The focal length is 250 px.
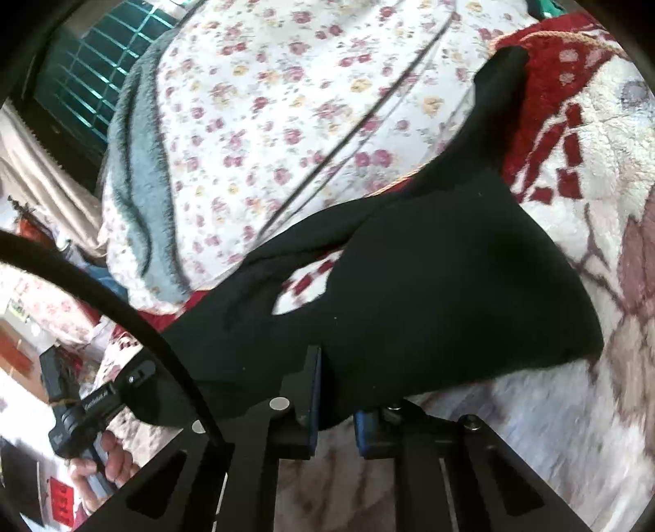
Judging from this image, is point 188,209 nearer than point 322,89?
No

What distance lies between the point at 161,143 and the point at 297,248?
17.43 inches

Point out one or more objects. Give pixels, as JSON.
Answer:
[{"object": "green window grille", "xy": [90, 70]}]

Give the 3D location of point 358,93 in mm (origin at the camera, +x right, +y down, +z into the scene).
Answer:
(37, -253, 251)

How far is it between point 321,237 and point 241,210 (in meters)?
0.220

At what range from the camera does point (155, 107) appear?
334 mm

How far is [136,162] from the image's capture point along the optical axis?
41.0 cm

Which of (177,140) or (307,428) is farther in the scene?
(177,140)

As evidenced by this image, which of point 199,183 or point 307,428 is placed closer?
point 307,428

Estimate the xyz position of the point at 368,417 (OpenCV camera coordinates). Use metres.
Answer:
(0.013, 0.044, 0.079)

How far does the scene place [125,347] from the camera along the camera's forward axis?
1.887 feet

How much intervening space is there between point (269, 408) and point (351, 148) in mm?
309

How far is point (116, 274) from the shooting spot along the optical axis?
756 millimetres

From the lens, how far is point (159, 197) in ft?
1.485

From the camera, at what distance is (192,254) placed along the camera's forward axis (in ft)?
1.594

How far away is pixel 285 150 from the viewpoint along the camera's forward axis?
32.2 centimetres

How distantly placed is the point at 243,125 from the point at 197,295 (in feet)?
1.225

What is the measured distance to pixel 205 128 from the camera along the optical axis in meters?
0.356
